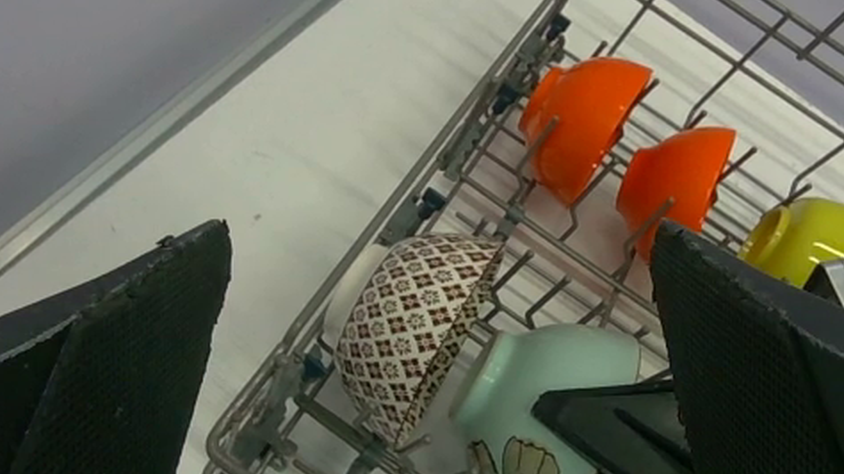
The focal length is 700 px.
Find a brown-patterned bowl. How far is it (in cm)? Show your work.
Position in the image: (410, 321)
Edge pixels: (362, 413), (454, 234)
Apparent size = sqrt((454 - 362)^2 + (413 - 234)^2) = 201 px
Physical size ≈ 9.4 cm
Depth = focal length * physical size / apparent size = 700 * 9.4 / 201 = 32.7 cm
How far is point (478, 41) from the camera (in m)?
0.61
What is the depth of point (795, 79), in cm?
71.1
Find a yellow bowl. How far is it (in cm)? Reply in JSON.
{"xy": [809, 232], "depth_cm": 44.7}
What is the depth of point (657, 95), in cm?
63.4
